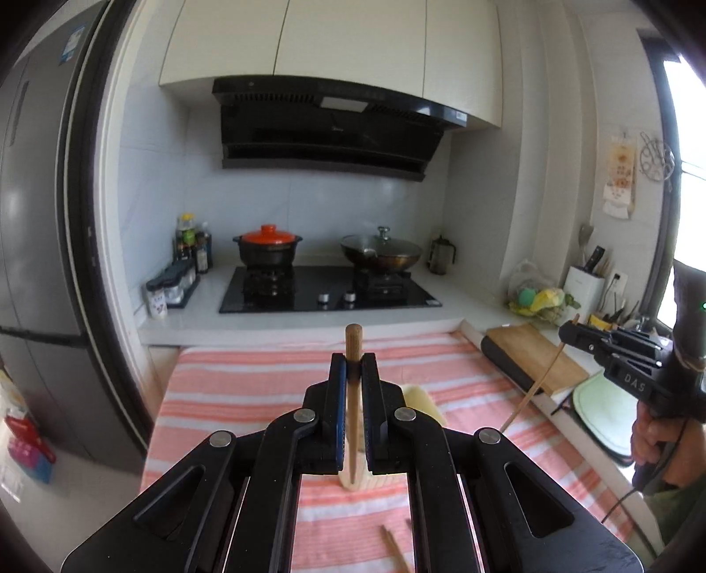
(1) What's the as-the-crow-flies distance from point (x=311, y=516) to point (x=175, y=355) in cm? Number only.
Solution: 59.2
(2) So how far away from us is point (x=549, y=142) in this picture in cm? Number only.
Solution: 77.4
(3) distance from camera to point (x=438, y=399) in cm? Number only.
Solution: 58.0
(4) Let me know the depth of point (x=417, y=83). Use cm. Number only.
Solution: 70.8
